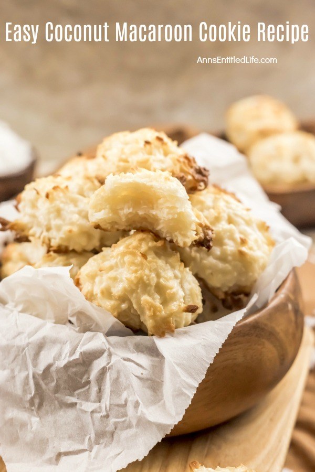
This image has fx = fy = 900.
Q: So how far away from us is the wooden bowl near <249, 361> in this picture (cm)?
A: 43.9
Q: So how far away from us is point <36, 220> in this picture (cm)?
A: 45.5
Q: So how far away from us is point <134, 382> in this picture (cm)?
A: 41.5
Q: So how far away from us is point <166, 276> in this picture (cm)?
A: 41.7
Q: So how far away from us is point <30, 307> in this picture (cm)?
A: 44.4
